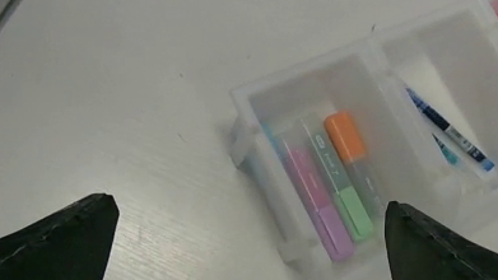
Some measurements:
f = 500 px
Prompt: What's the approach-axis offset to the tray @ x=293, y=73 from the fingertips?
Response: 20.6 centimetres more.

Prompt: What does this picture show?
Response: Two black gripper fingertips reach over a pale surface beside translucent white plastic bins holding purple, green and orange highlighter-like markers and a blue-and-white pen.

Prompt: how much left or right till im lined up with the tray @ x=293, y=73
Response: Roughly 2.4 centimetres to the right for the tray @ x=293, y=73.

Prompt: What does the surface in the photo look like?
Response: It is a plain, pale grey, slightly shiny tabletop with a few small marks.

